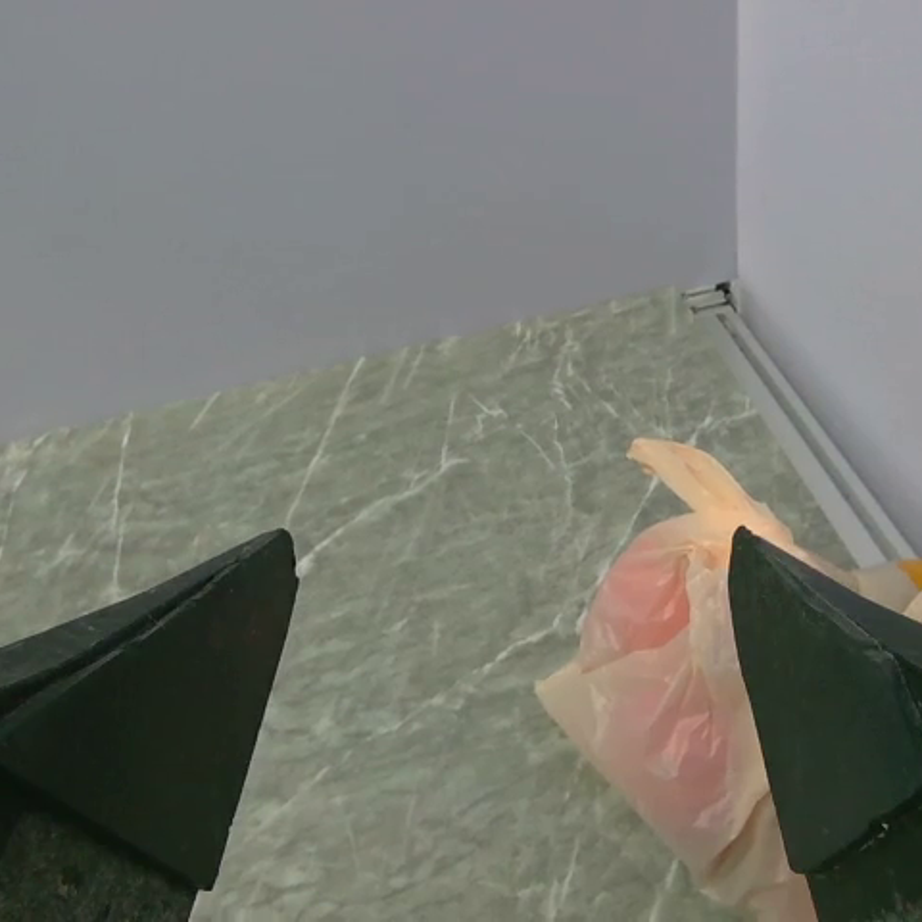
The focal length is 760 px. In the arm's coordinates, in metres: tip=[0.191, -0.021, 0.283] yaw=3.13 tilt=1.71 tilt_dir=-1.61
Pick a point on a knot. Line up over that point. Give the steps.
Knot: at (682, 467)
Spot straight below the gripper: below the picture
Error right in the picture: about 0.055 m
Error up in the picture: about 0.204 m
Picture right, in the arm's axes = (cos(yaw), sin(yaw)) = (cos(3.13), sin(3.13)) = (-1.000, 0.012)
Picture up, in the arm's axes = (-sin(yaw), cos(yaw)) = (-0.012, -1.000)
Move = error right * picture right + error up * picture up = 0.055 * (-1.000, 0.012) + 0.204 * (-0.012, -1.000) = (-0.057, -0.203) m
Goal = tip + move = (0.191, -0.021) + (-0.057, -0.203) = (0.134, -0.224) m
Length of the move = sqrt((-0.057)^2 + (-0.203)^2) = 0.211 m
Lined up already (within 0.02 m)? 0.211 >= 0.02, so no
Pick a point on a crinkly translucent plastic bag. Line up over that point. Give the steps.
Crinkly translucent plastic bag: at (673, 673)
Spot straight below the gripper: below the picture
Error right in the picture: about 0.034 m
Error up in the picture: about 0.092 m
Picture right, in the arm's axes = (cos(yaw), sin(yaw)) = (cos(3.13), sin(3.13)) = (-1.000, 0.012)
Picture up, in the arm's axes = (-sin(yaw), cos(yaw)) = (-0.012, -1.000)
Move = error right * picture right + error up * picture up = 0.034 * (-1.000, 0.012) + 0.092 * (-0.012, -1.000) = (-0.035, -0.092) m
Goal = tip + move = (0.191, -0.021) + (-0.035, -0.092) = (0.156, -0.113) m
Length of the move = sqrt((-0.035)^2 + (-0.092)^2) = 0.098 m
Lined up already (within 0.02 m)? 0.098 >= 0.02, so no
